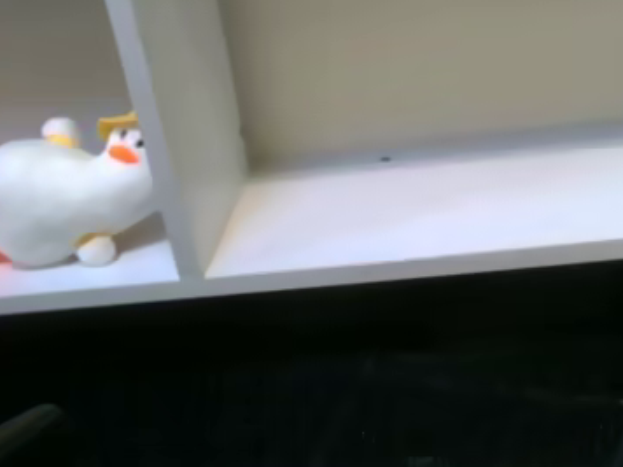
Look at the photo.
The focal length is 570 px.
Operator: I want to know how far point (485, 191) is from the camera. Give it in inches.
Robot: 14.7 inches
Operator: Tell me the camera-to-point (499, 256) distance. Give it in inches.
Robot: 12.0 inches
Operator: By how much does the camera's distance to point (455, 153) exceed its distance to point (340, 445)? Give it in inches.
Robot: 5.2 inches
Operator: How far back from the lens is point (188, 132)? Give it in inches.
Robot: 12.7 inches
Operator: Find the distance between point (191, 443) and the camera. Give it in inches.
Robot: 13.1 inches
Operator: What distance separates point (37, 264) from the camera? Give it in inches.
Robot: 14.1 inches
